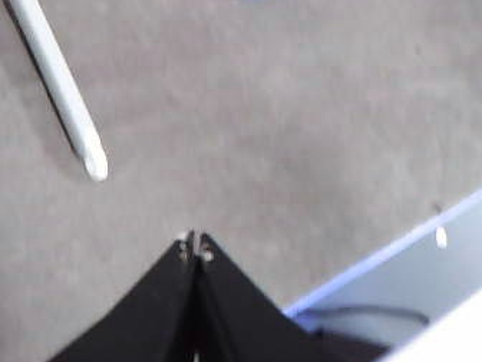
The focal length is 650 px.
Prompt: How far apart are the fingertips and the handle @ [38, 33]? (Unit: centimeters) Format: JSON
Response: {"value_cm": 30.0}

